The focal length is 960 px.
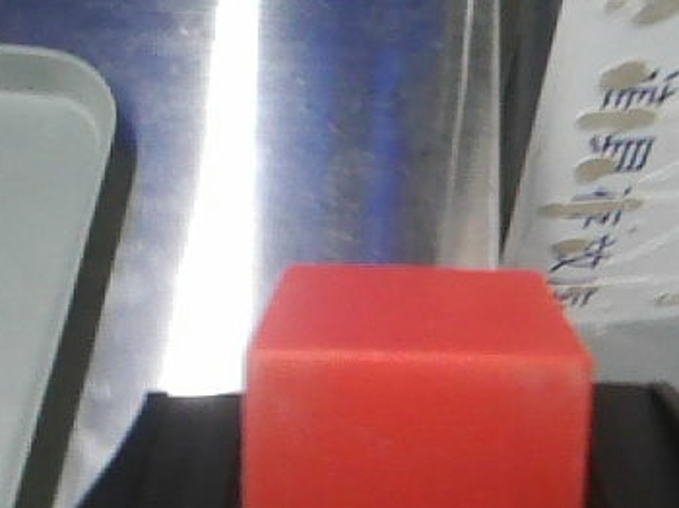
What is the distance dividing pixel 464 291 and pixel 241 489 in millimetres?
35

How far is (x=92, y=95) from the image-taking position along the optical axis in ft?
1.087

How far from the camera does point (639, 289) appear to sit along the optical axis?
1126mm

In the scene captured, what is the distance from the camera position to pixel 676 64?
0.789 metres

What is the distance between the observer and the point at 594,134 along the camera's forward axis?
866mm

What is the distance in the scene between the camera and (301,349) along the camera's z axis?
91mm

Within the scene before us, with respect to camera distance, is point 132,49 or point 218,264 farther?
point 132,49

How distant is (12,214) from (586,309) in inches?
36.89

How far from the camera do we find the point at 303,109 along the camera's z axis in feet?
1.136

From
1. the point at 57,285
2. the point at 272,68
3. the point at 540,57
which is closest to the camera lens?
the point at 57,285

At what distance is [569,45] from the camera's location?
0.765 m

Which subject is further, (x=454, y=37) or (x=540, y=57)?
(x=540, y=57)

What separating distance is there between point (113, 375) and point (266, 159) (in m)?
0.090

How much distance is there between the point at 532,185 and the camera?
3.057 feet

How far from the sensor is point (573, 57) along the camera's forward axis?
77.6 centimetres

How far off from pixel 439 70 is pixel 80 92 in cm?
12.8

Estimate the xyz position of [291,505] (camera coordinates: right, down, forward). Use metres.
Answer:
(-0.004, 0.024, 0.094)

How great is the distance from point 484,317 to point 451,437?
16 millimetres

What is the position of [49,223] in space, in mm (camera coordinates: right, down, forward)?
(-92, -10, 316)

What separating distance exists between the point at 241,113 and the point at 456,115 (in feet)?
0.255

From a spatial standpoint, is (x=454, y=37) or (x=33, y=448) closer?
(x=33, y=448)

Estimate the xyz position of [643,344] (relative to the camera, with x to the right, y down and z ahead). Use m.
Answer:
(0.378, 0.113, 1.184)

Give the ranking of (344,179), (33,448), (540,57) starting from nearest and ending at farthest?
1. (33,448)
2. (344,179)
3. (540,57)
